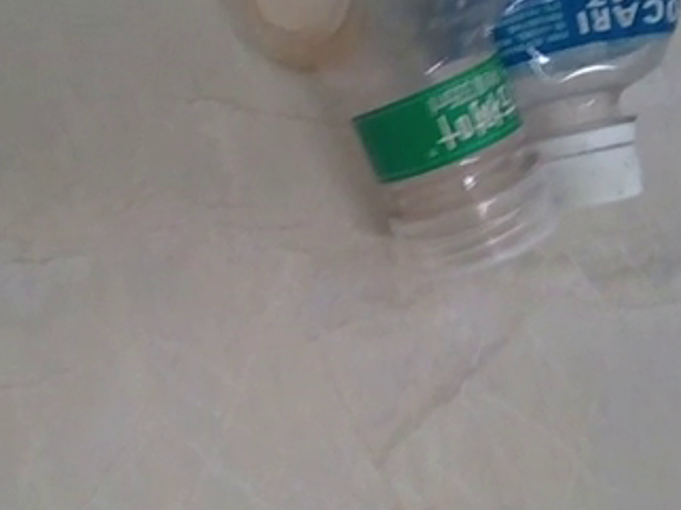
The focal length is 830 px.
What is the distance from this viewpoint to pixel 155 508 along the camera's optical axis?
0.625 feet

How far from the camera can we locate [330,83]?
0.775 feet

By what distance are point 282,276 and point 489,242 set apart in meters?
0.053

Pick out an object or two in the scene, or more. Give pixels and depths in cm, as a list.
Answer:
- green-banded bottle (440,128): 19.9 cm

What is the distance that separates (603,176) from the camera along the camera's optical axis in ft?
0.786

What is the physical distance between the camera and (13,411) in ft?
0.564

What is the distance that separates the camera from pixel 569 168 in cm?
23.8

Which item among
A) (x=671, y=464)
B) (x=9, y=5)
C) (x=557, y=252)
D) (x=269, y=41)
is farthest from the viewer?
(x=671, y=464)

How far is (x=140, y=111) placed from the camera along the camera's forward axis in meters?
0.198

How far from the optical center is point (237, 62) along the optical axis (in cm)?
21.7

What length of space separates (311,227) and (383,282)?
0.029 meters

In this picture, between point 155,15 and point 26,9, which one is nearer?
point 26,9

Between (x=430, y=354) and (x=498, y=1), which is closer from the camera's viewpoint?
(x=498, y=1)

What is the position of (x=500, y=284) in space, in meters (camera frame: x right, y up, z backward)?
(0.050, -0.010, -0.273)

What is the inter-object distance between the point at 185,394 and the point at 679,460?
8.39 inches

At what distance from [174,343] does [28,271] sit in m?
0.040

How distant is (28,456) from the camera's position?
17.3 cm

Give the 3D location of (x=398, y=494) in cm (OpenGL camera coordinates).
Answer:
(1.6, -6.8, -23.8)
